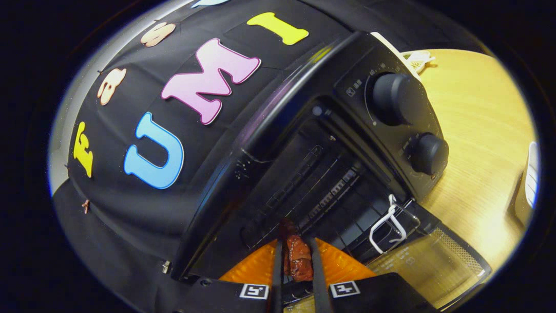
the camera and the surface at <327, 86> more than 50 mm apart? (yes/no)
yes
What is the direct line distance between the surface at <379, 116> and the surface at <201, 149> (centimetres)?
66.3
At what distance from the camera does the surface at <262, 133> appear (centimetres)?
7.6
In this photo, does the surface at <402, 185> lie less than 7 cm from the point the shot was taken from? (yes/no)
no
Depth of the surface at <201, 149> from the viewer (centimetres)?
63.3
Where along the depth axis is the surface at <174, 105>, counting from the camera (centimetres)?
57.6
